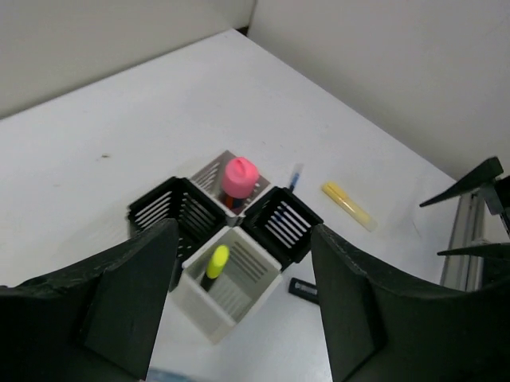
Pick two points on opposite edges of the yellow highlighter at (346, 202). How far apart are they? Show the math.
True size ≈ 11.9 cm
Edges: (325, 183), (375, 228)
Size in the image = √((375 - 325)² + (228 - 183)²) = 67 px
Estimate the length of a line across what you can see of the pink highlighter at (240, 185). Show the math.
True size ≈ 4.0 cm
Edges: (223, 177), (252, 191)
Size in the image = √((252 - 223)² + (191 - 177)²) = 32 px
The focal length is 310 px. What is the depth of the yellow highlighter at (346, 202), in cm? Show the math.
Depth = focal length · true size / size in the image = 310 · 11.9 / 67 = 55.1 cm
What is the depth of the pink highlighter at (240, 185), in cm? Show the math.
Depth = focal length · true size / size in the image = 310 · 4.0 / 32 = 38.8 cm
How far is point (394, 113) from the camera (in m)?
0.785
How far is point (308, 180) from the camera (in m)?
0.583
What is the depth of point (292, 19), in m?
0.794
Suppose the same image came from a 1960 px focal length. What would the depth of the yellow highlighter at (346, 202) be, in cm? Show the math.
Depth = focal length · true size / size in the image = 1960 · 11.9 / 67 = 348.1 cm
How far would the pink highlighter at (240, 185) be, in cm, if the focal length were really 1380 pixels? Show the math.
Depth = focal length · true size / size in the image = 1380 · 4.0 / 32 = 172.5 cm
